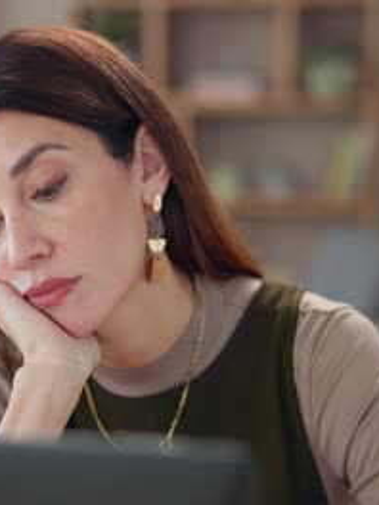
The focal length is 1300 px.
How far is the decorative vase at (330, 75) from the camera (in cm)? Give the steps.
Edge pixels: (302, 79), (358, 79)
Physical size ≈ 21.9 cm
Apparent size = 358 − 302 = 56 px
Distance from the camera = focal length × physical size / apparent size = 1300 × 21.9 / 56 = 508.4 cm
